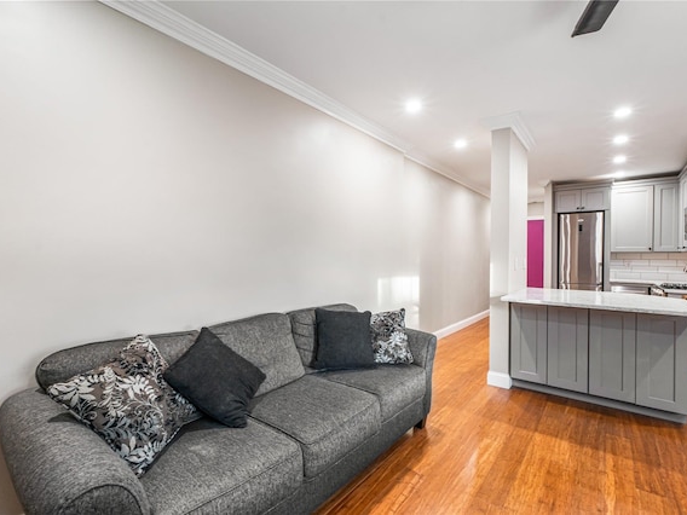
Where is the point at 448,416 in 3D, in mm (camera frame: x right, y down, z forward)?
(868, 1316, 2854)

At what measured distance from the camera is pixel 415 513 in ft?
5.83

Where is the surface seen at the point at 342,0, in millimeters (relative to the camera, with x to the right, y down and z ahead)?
(-1, -1387, 1881)

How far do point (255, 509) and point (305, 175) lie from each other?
2.32 m

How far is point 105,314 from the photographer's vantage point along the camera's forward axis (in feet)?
6.10

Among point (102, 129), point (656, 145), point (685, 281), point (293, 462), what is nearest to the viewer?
point (293, 462)

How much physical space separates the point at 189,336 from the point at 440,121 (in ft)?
9.85

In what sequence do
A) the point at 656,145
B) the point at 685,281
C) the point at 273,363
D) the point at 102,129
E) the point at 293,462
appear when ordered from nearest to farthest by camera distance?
1. the point at 293,462
2. the point at 102,129
3. the point at 273,363
4. the point at 656,145
5. the point at 685,281

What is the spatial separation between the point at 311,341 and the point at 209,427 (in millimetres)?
1035

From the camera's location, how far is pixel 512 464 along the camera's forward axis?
218cm

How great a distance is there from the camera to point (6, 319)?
61.9 inches

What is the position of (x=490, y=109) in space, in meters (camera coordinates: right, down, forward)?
(1.36, -1.37, 3.18)

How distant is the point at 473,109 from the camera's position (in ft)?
10.5

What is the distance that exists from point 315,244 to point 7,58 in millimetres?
2084

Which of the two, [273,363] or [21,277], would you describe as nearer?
[21,277]

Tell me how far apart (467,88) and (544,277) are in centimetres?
448

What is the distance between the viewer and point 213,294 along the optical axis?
232 cm

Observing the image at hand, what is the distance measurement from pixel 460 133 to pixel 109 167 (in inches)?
131

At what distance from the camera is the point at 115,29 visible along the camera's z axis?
1.90 m

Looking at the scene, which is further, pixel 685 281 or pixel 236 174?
pixel 685 281

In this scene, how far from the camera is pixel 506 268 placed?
3.49 m

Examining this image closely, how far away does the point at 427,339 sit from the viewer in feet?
8.79

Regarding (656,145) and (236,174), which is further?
(656,145)
